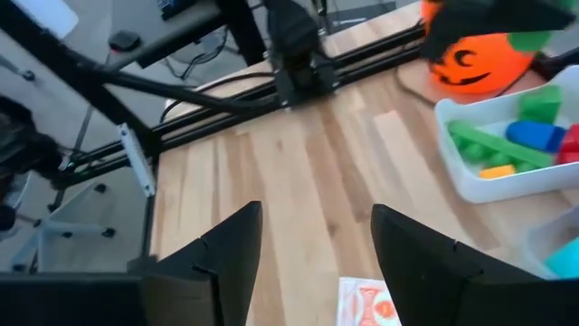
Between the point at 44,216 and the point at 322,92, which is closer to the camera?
the point at 322,92

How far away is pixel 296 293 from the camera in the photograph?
1.350 ft

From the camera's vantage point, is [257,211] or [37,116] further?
[37,116]

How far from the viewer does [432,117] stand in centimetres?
50.0

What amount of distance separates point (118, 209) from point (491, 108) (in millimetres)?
1996

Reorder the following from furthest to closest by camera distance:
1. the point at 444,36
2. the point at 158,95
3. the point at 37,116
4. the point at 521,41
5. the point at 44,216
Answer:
the point at 37,116, the point at 44,216, the point at 158,95, the point at 521,41, the point at 444,36

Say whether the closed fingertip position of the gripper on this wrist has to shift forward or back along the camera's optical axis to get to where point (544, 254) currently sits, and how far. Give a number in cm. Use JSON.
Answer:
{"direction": "forward", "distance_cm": 20.4}

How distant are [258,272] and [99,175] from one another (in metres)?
0.48

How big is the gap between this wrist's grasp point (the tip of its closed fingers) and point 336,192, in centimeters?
37.7

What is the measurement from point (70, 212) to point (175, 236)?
5.973 ft

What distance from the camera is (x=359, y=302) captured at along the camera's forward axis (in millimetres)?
364

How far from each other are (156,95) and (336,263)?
1.428 feet

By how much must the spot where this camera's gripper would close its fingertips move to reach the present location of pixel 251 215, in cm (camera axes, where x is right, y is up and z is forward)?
(-2.2, 0.3, -1.9)

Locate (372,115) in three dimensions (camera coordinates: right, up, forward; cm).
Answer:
(15.3, 9.0, 54.1)

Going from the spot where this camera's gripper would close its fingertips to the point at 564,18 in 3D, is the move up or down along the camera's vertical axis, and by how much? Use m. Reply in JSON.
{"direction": "up", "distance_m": 0.123}

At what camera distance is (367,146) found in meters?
0.51

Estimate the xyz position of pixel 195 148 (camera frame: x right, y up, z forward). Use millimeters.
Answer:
(-203, 33, 637)

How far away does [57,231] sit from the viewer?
171.9 cm

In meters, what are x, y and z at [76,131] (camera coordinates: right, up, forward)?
(-1.809, 0.277, 2.467)

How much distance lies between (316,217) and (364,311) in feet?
0.50

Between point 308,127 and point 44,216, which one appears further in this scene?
point 44,216

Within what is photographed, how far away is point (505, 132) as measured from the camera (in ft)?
1.42

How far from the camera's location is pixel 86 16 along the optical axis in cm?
351.4

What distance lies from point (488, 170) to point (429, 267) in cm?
39.3

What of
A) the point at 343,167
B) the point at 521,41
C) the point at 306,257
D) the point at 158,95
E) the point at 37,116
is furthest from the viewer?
the point at 37,116

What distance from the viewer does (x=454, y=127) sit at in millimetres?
431

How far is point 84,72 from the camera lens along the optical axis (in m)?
0.48
